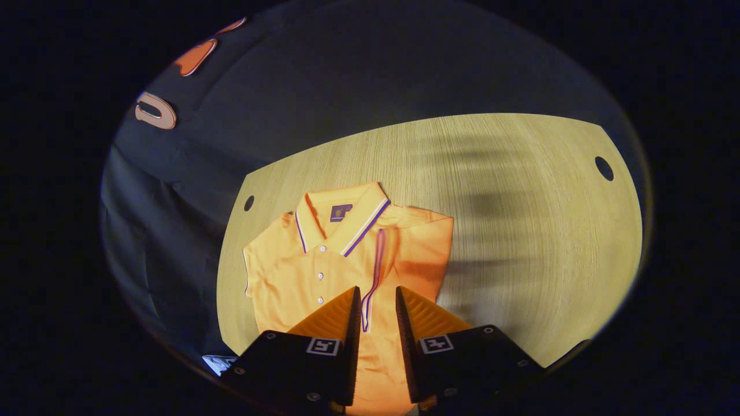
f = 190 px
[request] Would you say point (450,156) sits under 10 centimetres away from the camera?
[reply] No
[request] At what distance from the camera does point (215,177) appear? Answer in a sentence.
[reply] Its depth is about 42.9 centimetres.
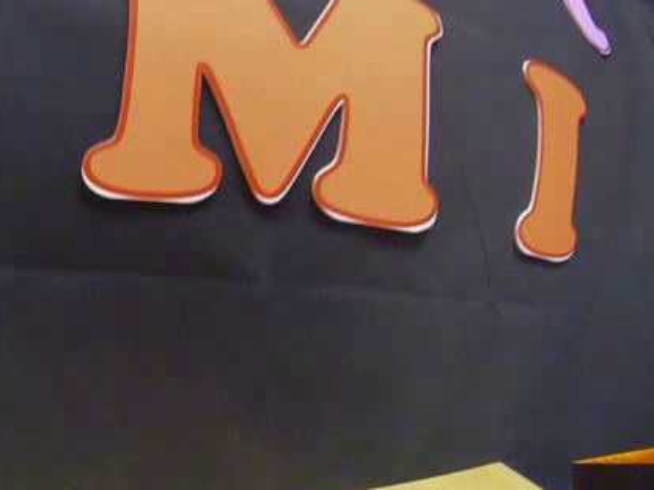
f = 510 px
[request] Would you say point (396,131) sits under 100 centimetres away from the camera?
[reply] Yes
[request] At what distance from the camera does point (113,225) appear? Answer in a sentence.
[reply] Its depth is about 37.8 centimetres.
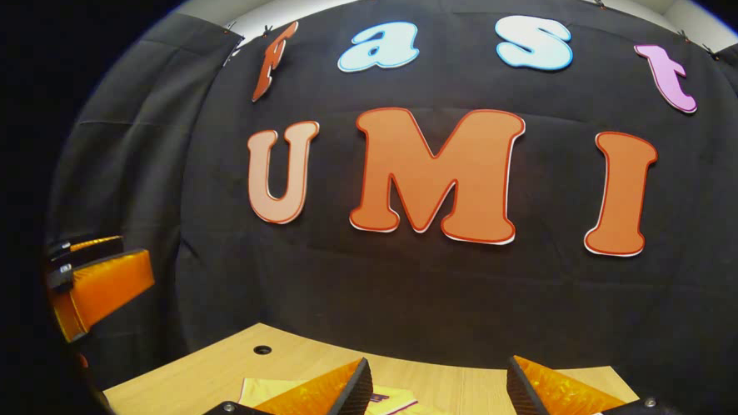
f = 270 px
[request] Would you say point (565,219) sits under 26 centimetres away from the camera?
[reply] No
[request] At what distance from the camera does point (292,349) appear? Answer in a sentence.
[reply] Its depth is about 57.9 centimetres.
